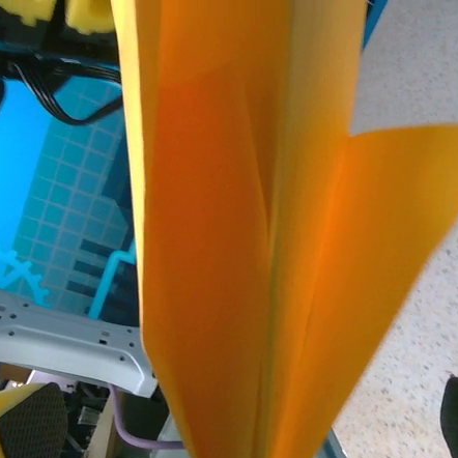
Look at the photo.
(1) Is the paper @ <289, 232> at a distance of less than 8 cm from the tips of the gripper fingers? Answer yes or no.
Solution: yes
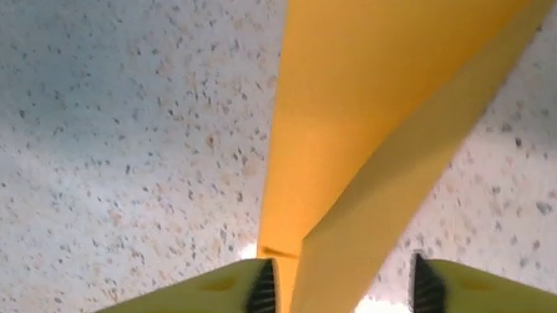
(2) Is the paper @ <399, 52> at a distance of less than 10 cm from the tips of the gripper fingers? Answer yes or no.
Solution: yes
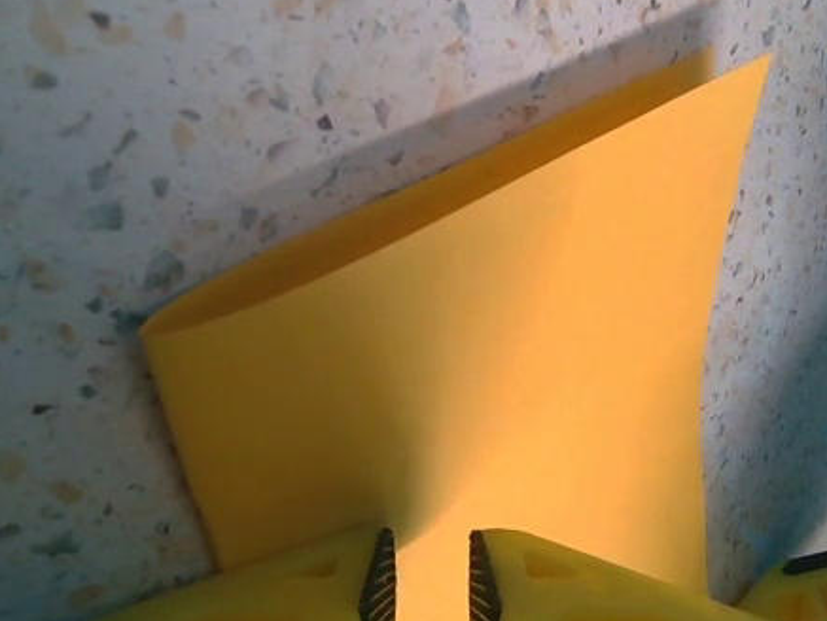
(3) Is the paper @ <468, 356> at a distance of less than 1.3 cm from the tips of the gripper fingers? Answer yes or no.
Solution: no
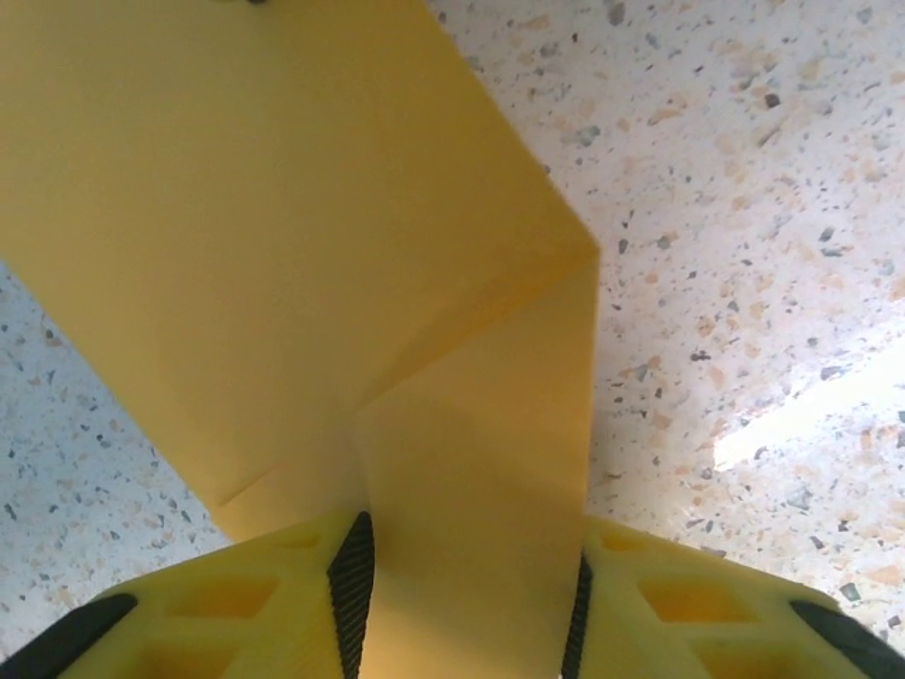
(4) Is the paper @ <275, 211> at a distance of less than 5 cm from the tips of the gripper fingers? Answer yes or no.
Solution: no
